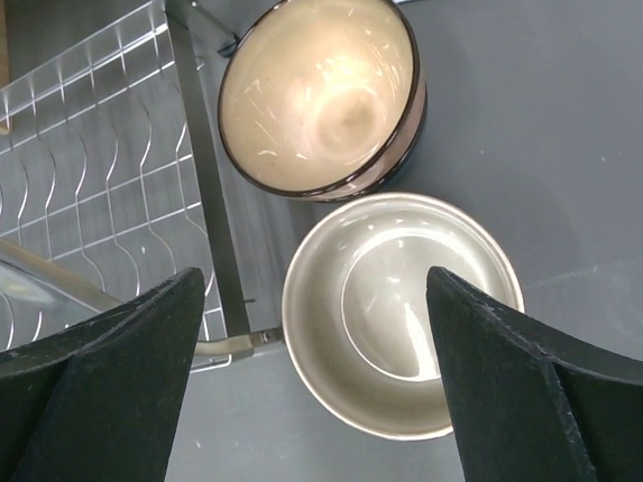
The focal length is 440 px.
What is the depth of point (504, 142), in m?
0.303
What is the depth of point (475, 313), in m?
0.103
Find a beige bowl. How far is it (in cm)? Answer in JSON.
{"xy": [404, 314], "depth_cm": 31.1}
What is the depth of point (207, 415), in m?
0.364
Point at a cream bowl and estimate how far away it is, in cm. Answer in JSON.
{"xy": [320, 90], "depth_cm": 29.7}
